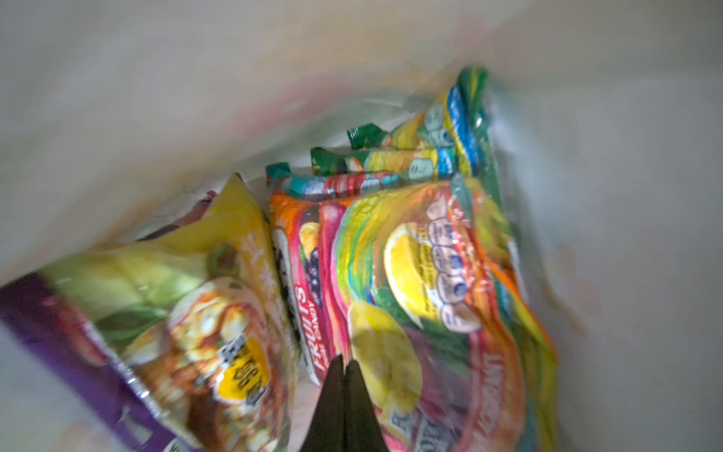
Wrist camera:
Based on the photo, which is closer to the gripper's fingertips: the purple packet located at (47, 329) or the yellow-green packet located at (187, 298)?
the yellow-green packet
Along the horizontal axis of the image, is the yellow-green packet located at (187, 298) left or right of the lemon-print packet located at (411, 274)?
left
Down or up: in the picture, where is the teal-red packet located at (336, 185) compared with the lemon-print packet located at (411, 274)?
up
